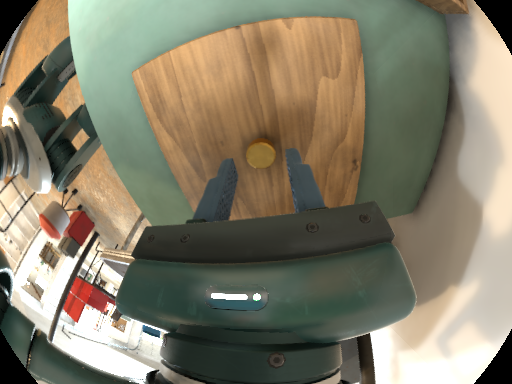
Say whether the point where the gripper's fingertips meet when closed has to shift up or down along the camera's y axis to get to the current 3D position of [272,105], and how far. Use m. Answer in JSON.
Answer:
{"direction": "up", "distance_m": 0.055}

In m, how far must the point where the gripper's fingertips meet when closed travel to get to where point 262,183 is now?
0.06

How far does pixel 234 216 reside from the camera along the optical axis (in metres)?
0.24

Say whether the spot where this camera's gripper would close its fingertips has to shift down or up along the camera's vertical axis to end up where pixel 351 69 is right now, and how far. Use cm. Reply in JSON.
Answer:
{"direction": "up", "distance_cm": 8.9}

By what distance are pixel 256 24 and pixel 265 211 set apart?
0.22 meters

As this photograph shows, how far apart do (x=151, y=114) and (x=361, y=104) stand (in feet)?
0.72

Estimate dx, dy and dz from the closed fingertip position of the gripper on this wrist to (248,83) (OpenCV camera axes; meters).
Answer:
(-0.011, -0.072, -0.014)

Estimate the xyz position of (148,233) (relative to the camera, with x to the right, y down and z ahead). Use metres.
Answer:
(-0.053, 0.020, 0.073)

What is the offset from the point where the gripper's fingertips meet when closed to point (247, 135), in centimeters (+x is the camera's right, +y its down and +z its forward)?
(-1.3, -3.2, 1.9)

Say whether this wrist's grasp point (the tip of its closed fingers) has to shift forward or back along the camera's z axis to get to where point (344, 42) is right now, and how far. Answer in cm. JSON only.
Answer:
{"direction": "back", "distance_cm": 4.8}

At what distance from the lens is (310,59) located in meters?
0.12

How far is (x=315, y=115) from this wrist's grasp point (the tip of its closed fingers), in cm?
7.3

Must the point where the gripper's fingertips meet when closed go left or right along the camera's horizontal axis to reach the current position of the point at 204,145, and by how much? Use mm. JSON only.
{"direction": "left", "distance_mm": 59}

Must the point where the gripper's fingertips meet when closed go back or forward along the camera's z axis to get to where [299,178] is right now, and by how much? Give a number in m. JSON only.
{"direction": "back", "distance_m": 0.047}

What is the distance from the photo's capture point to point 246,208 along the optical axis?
0.765ft

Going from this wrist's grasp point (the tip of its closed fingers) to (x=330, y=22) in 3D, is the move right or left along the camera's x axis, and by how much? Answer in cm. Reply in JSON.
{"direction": "right", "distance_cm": 6.1}

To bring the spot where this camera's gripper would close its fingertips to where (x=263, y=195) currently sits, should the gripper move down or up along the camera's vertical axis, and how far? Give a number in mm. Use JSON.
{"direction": "down", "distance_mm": 30}

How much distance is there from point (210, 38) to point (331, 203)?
0.775 ft

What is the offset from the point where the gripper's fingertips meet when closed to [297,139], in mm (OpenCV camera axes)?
(38, -28, 19)

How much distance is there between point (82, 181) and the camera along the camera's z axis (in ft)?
3.82
